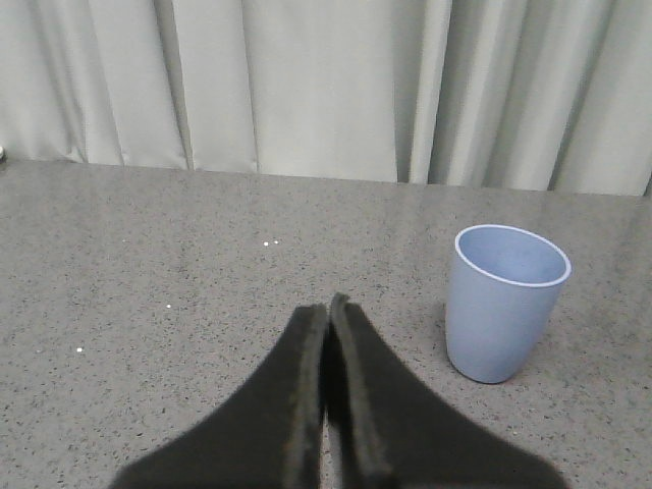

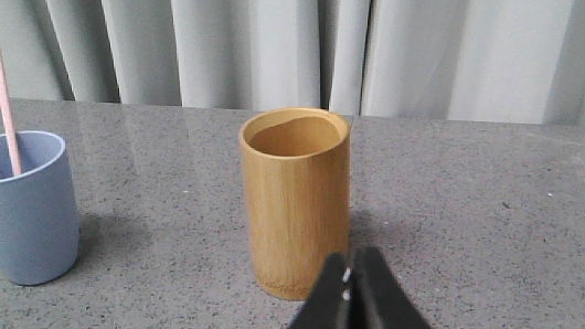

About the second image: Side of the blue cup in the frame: left.
